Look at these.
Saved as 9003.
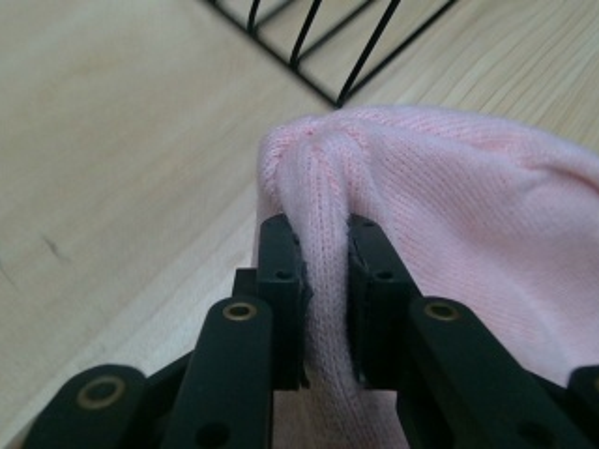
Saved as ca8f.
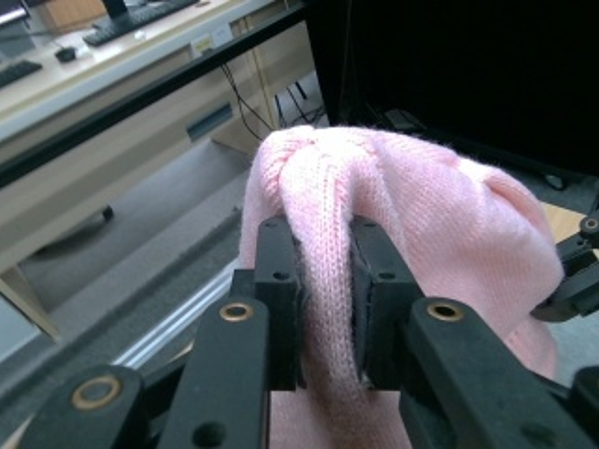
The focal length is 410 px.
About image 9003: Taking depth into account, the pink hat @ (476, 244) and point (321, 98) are 0.100 m apart.
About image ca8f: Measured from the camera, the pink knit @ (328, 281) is 0.091 m away.
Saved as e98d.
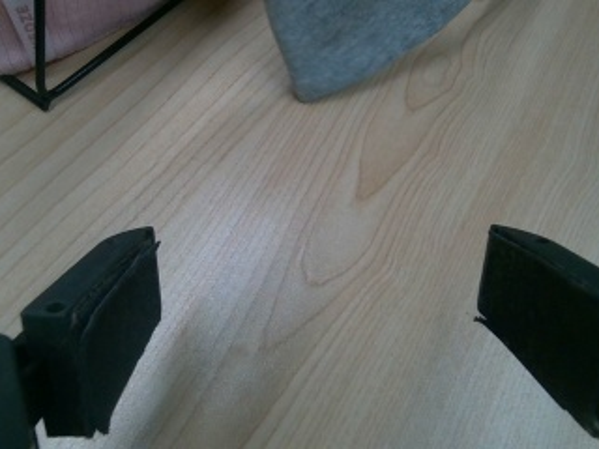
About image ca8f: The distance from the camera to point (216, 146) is 2.110 m.
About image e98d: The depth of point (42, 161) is 0.151 m.
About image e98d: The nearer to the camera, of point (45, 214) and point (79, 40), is point (45, 214).
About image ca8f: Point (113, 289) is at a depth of 1.489 m.
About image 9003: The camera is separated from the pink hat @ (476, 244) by 0.173 m.
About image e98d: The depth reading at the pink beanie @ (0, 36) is 0.145 m.
